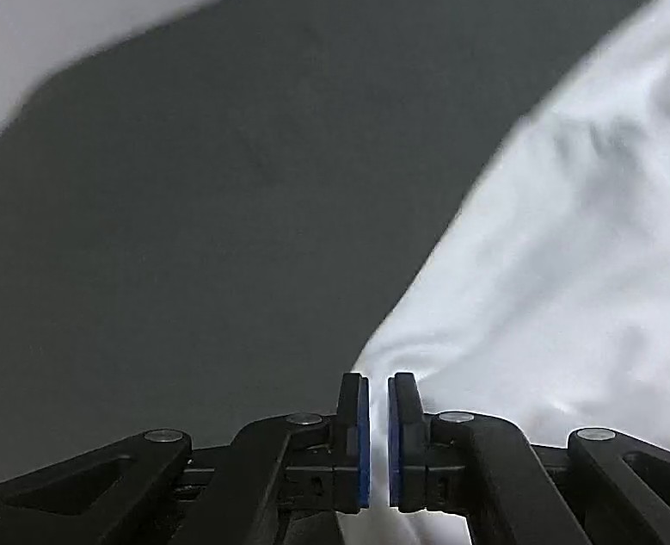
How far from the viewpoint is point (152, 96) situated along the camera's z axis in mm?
492

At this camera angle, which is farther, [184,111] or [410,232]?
[184,111]

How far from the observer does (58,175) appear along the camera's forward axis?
0.476 m

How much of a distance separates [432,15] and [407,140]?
0.426 ft

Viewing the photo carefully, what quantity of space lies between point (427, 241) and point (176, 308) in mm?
129

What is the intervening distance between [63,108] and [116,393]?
1.198ft

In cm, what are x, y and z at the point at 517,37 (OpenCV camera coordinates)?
(10.7, -13.8, 35.8)

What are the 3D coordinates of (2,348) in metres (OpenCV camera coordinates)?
(-0.205, 0.048, 0.364)

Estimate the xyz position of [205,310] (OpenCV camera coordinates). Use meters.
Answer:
(-0.063, 0.018, 0.311)

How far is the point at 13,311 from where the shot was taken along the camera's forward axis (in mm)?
385

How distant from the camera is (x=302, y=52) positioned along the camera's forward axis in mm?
438

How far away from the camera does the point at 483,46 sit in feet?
1.194

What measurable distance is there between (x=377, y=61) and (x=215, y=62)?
0.153 metres

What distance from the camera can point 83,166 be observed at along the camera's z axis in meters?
0.467

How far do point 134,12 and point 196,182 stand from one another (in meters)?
0.613

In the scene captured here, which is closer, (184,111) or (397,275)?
(397,275)

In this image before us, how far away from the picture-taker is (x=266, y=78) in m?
0.435

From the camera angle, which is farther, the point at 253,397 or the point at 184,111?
the point at 184,111

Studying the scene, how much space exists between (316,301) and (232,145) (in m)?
0.152

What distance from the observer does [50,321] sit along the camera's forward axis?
0.360 meters

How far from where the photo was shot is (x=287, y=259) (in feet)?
1.021
